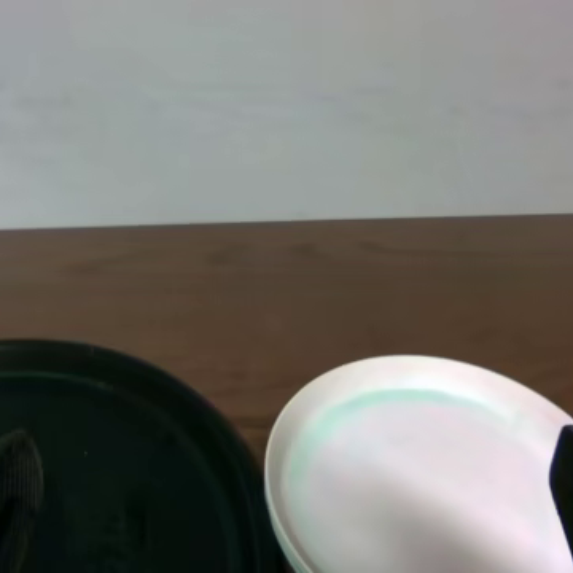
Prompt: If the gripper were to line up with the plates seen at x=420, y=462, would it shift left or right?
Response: Should be right.

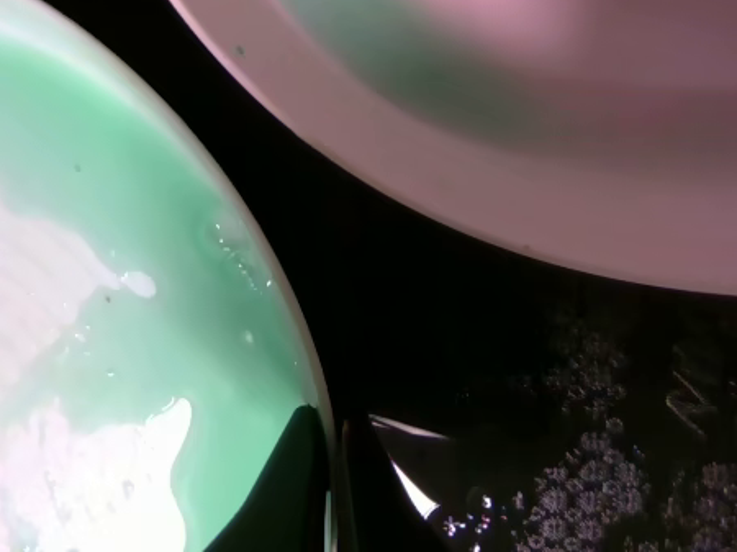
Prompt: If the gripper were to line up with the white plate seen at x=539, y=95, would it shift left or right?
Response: Should be right.

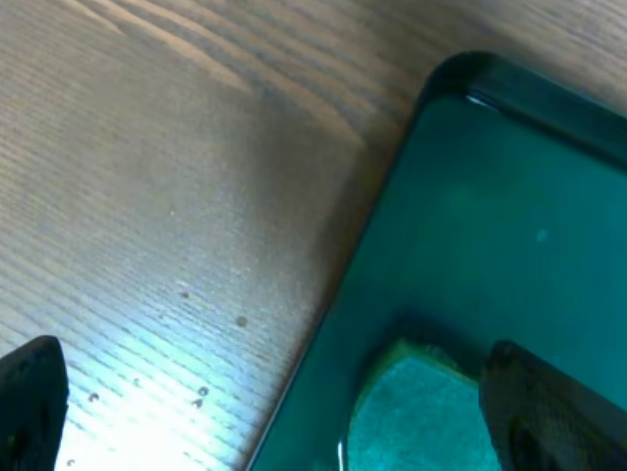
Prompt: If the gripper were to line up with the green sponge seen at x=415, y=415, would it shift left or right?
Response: Should be right.

